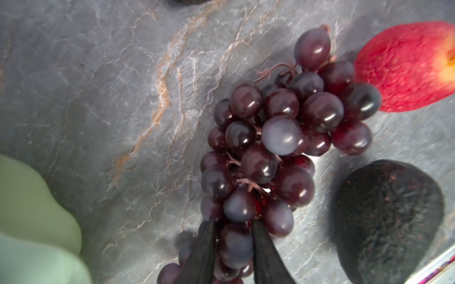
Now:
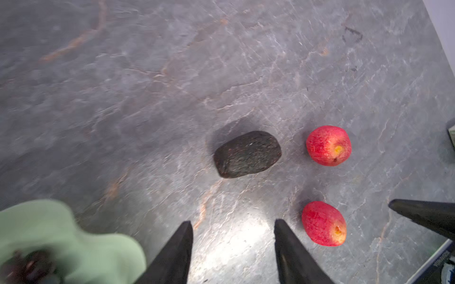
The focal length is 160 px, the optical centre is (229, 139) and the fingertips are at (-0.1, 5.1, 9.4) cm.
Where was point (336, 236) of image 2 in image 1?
[448, 71]
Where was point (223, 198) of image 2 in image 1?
[194, 64]
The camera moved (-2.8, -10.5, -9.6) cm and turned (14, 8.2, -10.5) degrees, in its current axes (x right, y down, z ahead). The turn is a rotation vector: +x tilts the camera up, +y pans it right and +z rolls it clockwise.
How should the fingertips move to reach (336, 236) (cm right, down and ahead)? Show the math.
Match in image 1: (448, 71)
Lens distortion: small, but non-square pixels can throw off triangulation
Depth ~ 20.1 cm
Right of the camera ~ 13.5 cm
Down from the camera ~ 11.4 cm
From the fingertips = (right, down, depth) - fingertips = (13.5, 11.4, 20.1) - (-0.1, 5.1, 9.4) = (13.6, 6.3, 10.7) cm
Between the fingers? no
